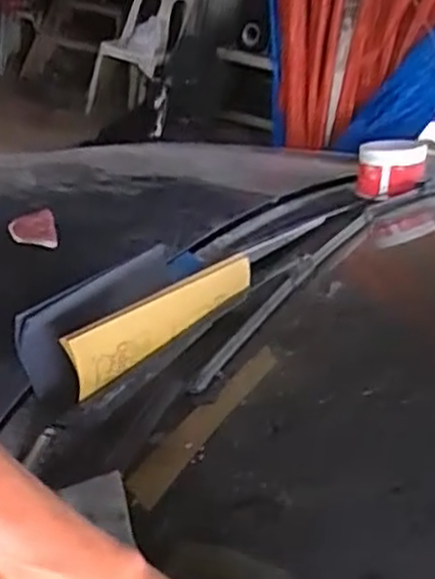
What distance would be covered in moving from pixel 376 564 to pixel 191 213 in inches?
29.00

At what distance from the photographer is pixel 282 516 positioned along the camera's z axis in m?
0.512

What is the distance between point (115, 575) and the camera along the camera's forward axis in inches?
14.20

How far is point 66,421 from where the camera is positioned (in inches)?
25.87

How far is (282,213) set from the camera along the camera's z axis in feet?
4.247

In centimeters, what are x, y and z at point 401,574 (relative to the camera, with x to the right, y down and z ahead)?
(10.9, 17.0, 44.1)

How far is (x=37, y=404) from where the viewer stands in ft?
2.354

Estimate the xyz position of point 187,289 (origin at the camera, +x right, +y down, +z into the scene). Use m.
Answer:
(-0.033, 0.002, 0.795)

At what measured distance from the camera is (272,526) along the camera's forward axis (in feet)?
1.675

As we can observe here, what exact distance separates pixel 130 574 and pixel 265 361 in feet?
1.737

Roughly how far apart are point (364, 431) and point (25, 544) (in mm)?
320

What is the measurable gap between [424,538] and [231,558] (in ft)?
0.419

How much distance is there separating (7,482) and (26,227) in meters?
0.718

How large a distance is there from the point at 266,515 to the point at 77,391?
25.0 cm

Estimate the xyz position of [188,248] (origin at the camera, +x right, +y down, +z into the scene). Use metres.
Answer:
(-0.041, -0.052, 1.031)

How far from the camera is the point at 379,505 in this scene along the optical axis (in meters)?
0.501

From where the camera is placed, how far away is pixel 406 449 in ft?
1.800

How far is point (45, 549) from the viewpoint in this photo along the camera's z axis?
0.355 m
